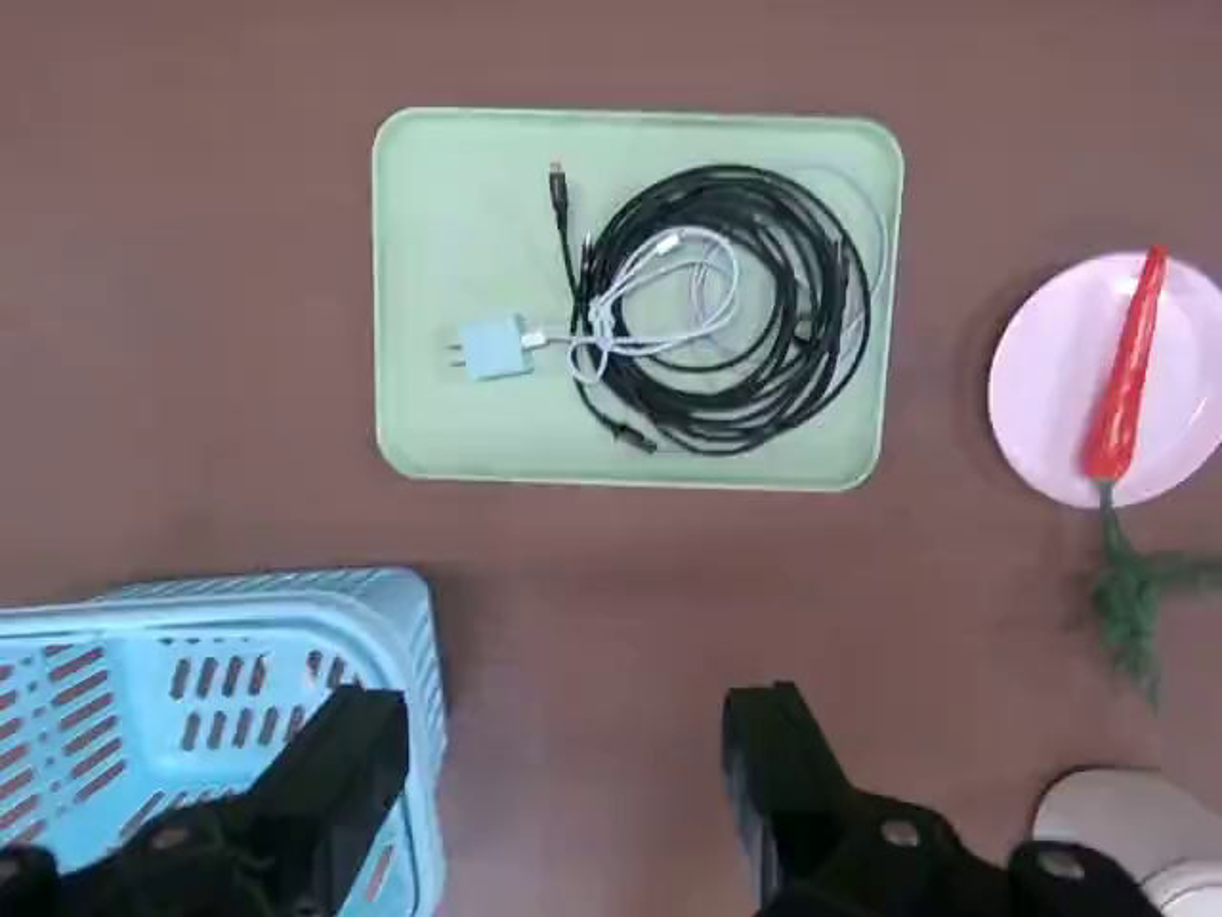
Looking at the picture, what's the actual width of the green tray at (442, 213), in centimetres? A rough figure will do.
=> 27
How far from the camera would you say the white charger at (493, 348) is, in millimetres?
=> 550
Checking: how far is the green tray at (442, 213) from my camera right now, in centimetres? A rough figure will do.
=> 54
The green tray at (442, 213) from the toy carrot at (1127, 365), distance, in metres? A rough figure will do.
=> 0.51
